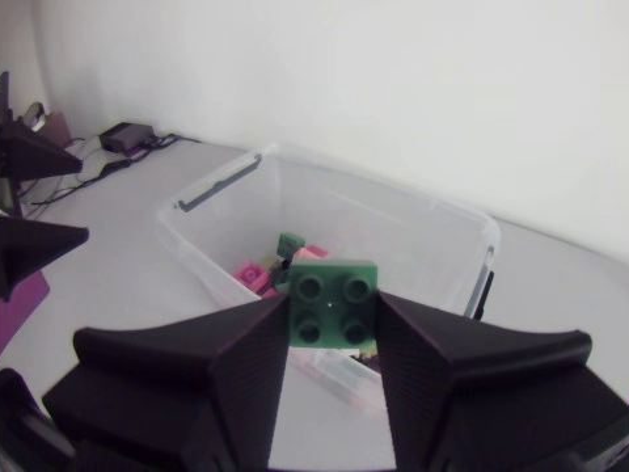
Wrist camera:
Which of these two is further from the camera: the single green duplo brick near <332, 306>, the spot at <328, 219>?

spot at <328, 219>

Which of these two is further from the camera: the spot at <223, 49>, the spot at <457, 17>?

spot at <223, 49>

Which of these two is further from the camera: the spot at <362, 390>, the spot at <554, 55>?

spot at <554, 55>

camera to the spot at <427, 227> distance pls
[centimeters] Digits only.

27.9

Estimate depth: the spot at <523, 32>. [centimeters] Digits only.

28.5

